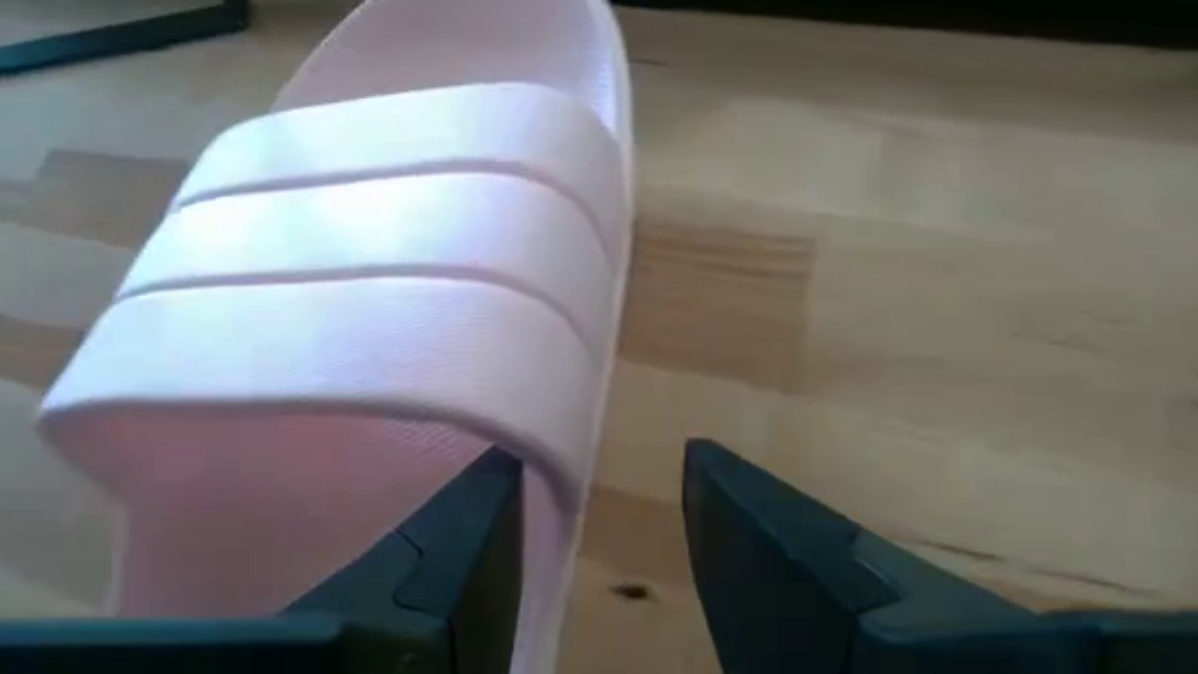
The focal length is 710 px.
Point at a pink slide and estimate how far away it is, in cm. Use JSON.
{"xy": [359, 324], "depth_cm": 10.4}
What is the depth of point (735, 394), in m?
0.15
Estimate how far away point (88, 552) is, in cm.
16.9
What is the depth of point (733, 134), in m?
0.17
